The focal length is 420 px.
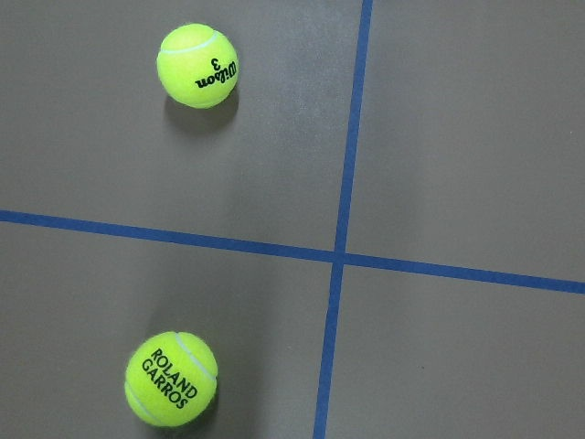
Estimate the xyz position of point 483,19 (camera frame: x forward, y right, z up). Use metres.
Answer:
(0.414, 0.188, 0.195)

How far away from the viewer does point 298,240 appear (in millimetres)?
380

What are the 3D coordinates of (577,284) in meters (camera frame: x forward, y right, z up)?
(0.374, 0.254, -0.060)

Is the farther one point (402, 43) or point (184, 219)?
point (402, 43)

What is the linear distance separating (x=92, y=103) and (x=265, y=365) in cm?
29.2

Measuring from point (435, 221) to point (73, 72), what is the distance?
1.217 feet

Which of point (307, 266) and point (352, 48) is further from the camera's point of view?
point (352, 48)

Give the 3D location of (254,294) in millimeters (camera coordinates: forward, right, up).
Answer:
(373, -34, -68)

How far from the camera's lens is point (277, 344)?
36.7cm

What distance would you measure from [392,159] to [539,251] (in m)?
0.155

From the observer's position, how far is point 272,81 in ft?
1.324

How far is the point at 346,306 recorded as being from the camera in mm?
372

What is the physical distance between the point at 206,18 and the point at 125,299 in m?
0.278

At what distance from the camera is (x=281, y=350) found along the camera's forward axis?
366 mm

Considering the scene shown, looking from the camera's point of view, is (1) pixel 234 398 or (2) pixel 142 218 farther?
(2) pixel 142 218

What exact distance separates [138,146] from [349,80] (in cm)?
20.9

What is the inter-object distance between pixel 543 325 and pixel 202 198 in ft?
1.061

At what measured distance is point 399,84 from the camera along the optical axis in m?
0.404

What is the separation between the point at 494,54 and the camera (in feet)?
1.340

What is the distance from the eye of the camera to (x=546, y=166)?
39.1 cm

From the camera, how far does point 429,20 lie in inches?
16.29
